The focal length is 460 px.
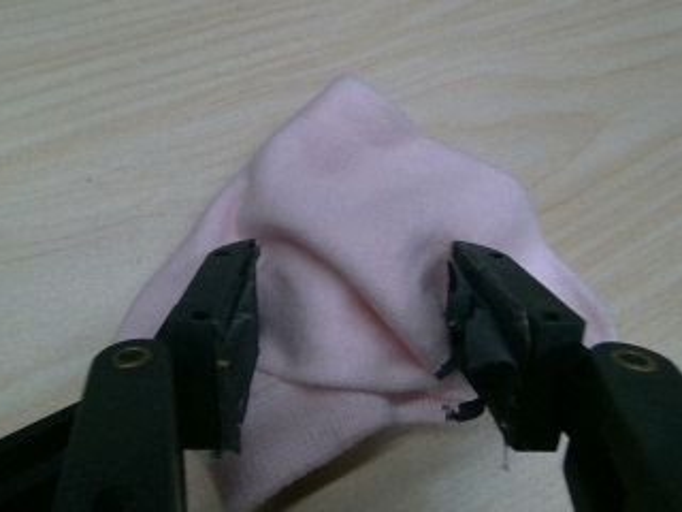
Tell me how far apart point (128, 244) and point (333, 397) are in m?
0.065

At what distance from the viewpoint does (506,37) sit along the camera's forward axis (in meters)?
0.151

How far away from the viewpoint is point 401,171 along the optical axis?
10.6 cm

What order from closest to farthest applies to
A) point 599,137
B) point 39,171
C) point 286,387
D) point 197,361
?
1. point 197,361
2. point 286,387
3. point 39,171
4. point 599,137

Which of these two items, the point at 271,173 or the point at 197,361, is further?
the point at 271,173

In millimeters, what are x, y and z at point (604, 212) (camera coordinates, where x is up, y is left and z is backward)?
(12, -74, -133)

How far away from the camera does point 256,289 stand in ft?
0.299

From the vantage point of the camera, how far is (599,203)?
134 millimetres

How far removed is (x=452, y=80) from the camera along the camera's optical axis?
0.469 feet

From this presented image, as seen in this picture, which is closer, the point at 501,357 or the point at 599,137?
the point at 501,357

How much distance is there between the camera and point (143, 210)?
11.7 cm

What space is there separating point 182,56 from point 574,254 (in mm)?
125

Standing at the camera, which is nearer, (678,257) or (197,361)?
(197,361)

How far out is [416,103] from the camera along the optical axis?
0.138 meters

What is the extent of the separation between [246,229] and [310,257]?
0.016m

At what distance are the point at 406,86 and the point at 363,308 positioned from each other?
7.8 cm

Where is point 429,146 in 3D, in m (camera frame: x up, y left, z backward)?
(0.026, -0.021, -0.113)

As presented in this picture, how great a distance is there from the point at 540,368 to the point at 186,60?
12.4cm

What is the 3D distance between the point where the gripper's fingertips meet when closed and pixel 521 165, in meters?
0.062

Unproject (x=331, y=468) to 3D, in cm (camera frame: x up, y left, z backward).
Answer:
(-4.3, 0.2, -9.4)

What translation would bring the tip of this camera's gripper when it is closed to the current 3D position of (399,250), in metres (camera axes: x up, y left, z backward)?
(0.009, -0.009, 0.018)

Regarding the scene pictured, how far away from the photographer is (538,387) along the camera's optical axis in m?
0.070

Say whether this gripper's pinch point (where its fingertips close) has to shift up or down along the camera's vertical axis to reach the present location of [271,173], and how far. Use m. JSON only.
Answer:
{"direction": "up", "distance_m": 0.026}

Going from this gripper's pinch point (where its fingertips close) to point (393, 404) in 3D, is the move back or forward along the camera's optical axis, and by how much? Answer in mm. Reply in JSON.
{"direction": "back", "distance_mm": 20}

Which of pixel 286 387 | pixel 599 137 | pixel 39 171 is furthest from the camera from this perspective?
pixel 599 137

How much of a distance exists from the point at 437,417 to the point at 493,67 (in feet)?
0.351

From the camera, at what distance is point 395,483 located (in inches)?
4.09
